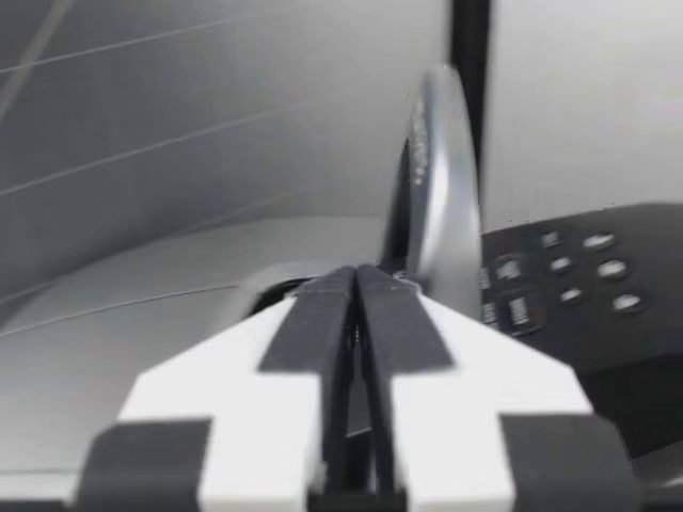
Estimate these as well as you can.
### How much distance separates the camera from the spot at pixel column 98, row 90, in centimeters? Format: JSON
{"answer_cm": 28.2}

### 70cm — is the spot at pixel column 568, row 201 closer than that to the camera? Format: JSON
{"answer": true}

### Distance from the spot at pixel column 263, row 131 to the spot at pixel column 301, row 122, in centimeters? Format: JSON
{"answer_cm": 2.2}

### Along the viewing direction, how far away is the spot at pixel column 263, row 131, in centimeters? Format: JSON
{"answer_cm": 33.9}

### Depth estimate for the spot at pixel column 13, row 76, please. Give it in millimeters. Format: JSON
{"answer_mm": 259}

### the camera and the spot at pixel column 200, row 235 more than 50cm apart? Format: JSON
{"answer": false}

